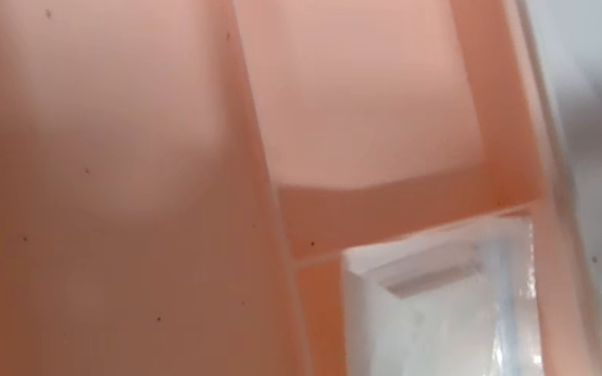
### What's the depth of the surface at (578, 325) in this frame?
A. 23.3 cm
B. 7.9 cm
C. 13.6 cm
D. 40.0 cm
C

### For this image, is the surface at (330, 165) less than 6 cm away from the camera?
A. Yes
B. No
B

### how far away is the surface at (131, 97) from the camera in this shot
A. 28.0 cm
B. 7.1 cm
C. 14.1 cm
C

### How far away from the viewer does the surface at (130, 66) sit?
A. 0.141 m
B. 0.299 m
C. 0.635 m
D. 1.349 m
A

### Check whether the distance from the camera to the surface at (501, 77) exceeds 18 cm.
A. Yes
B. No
B

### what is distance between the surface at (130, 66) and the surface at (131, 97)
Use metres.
0.008 m.

